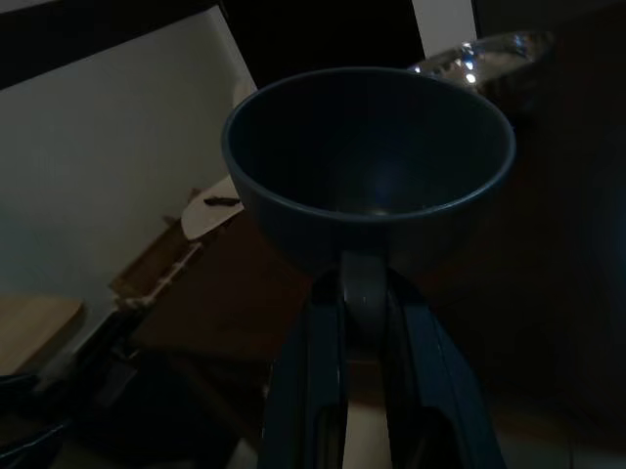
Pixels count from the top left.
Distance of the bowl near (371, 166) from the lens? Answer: 18.1 centimeters
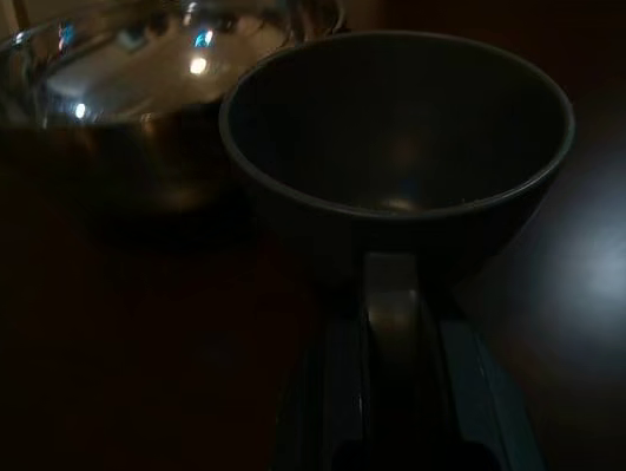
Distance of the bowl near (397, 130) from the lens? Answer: 18.1 centimeters
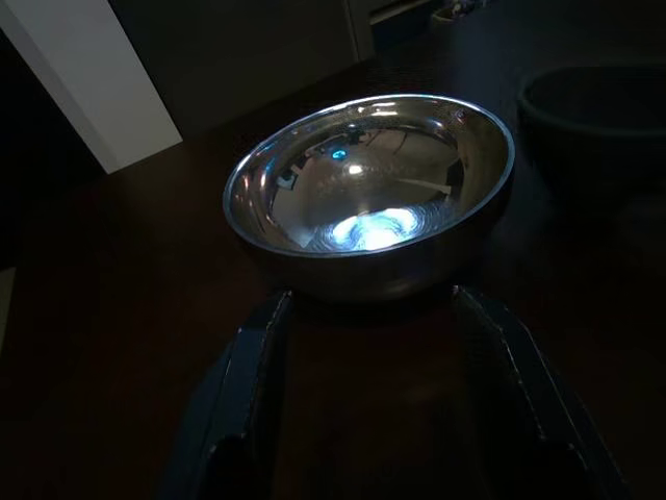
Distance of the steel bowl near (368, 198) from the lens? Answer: 29.0 centimeters
